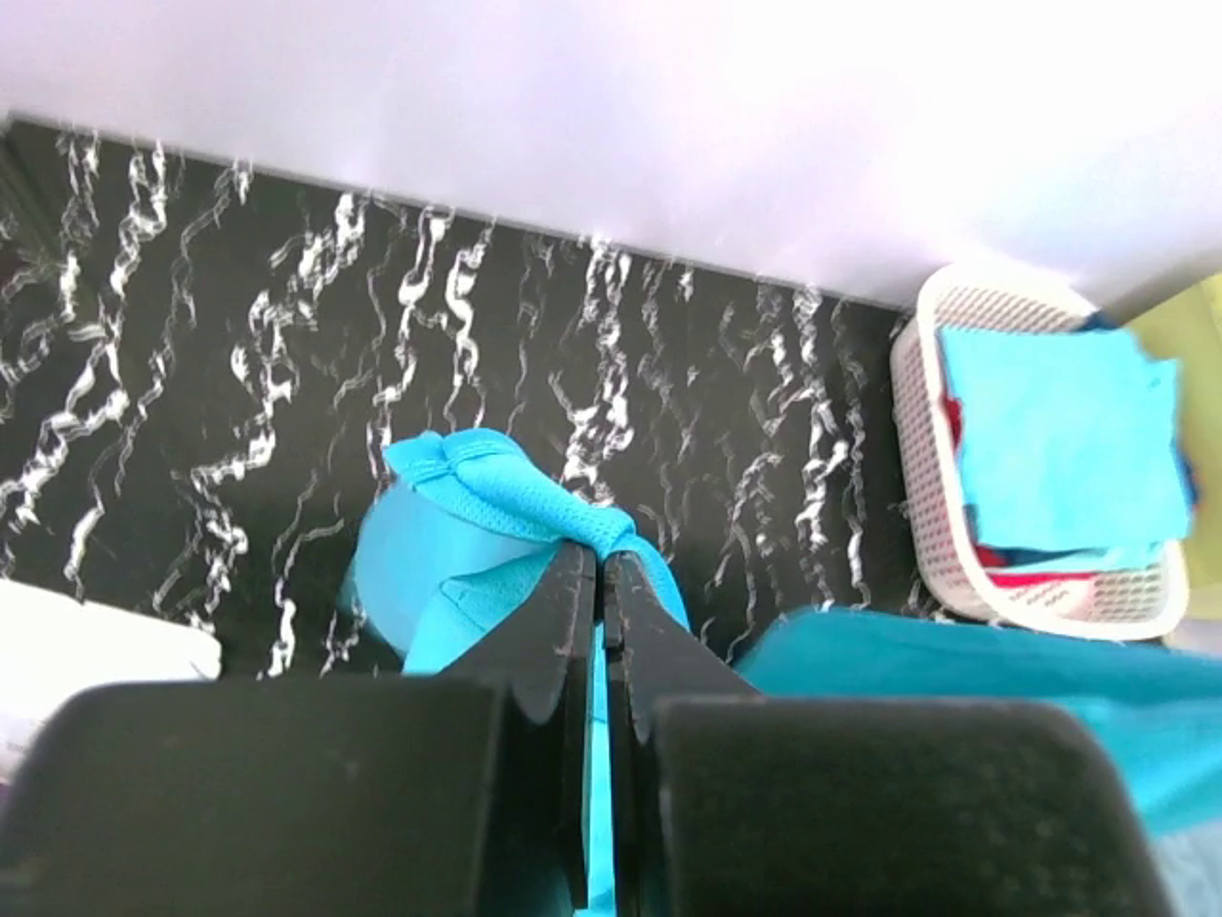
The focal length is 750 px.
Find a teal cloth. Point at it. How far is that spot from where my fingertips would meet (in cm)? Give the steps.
Where the fingertips would meet: pixel (604, 562), depth ≈ 14.9 cm
Teal cloth: pixel (1066, 447), depth ≈ 65.8 cm
Ahead = object depth - fingertip depth = 65.8 - 14.9 = 50.9 cm
Right of the fingertips ≈ 40.5 cm
Down from the fingertips ≈ -3.5 cm
Straight-line distance = √(ahead² + right² + down²) = √(50.9² + 40.5² + (-3.5)²) = 65.1 cm
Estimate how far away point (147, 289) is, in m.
0.58
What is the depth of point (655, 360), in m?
0.69
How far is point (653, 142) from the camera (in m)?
0.60
